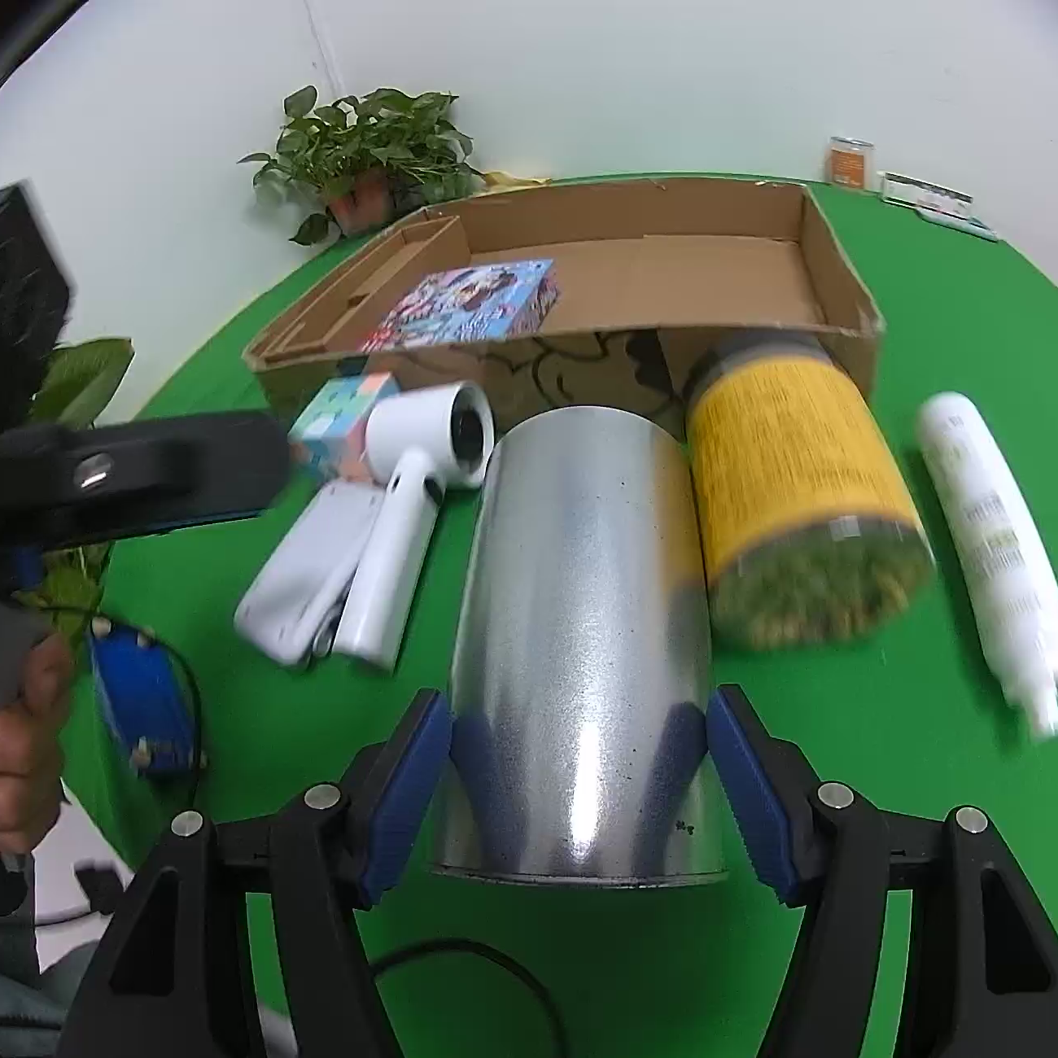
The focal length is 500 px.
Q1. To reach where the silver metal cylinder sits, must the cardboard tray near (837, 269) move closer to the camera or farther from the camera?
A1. closer

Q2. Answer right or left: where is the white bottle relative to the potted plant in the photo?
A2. right

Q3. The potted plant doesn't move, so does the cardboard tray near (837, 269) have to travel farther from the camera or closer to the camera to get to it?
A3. farther

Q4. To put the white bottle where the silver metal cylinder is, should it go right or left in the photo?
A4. left

